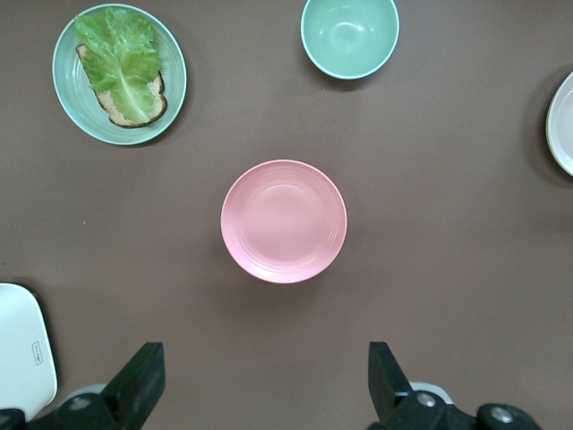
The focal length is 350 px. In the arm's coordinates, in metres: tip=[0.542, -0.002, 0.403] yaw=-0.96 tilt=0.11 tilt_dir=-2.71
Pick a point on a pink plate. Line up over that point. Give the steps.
Pink plate: pixel (283, 215)
Going straight down, the gripper lands at: (287, 209)
Error right in the picture ≈ -0.007 m
Error up in the picture ≈ -0.010 m
Picture right, in the arm's axes = (cos(yaw), sin(yaw)) = (cos(-0.96), sin(-0.96)) = (0.574, -0.819)
Picture up, in the arm's axes = (-sin(yaw), cos(yaw)) = (0.819, 0.574)
Move = error right · picture right + error up · picture up = -0.007 · (0.574, -0.819) + (-0.010) · (0.819, 0.574) = (-0.012, 0.000) m
New position = tip + move = (0.542, -0.002) + (-0.012, 0.000) = (0.530, -0.002) m
Distance to move = √((-0.012)² + 0.000²) = 0.012 m
Lined up before the move (within 0.02 m)? 0.012 < 0.02, so yes
